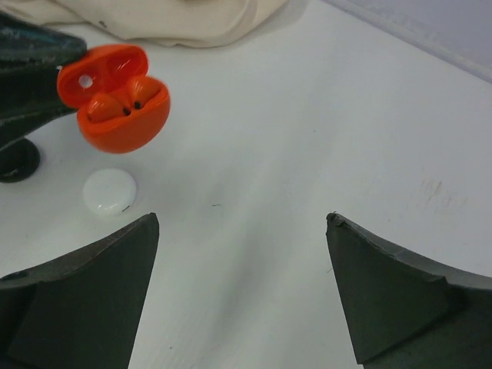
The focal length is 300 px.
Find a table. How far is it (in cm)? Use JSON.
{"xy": [307, 115], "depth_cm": 38.0}
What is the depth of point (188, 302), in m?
0.272
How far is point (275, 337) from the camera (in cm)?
27.2
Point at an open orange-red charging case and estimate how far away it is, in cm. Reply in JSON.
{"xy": [124, 133], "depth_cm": 14.8}
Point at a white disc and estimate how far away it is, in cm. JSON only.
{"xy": [110, 193], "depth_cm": 28.1}
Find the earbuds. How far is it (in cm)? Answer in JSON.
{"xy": [102, 108], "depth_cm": 13.9}
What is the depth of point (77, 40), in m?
0.137
